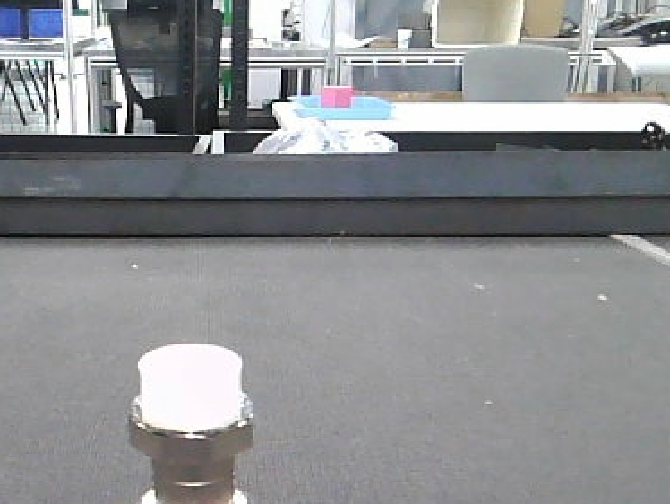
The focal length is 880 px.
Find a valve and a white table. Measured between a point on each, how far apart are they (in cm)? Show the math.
Valve: at (190, 449), depth ~ 31.3 cm
White table: at (497, 113), depth ~ 224.6 cm
Gap in the image plane ~ 99.3 cm
Depth gap = 224.6 - 31.3 = 193.3 cm
Straight-line distance = sqrt(gap in the image plane**2 + depth gap**2) = sqrt(99.3**2 + 193.3**2) = 217.3 cm
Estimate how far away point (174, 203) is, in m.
0.941
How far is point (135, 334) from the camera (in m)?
0.647
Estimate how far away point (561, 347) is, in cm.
62.7
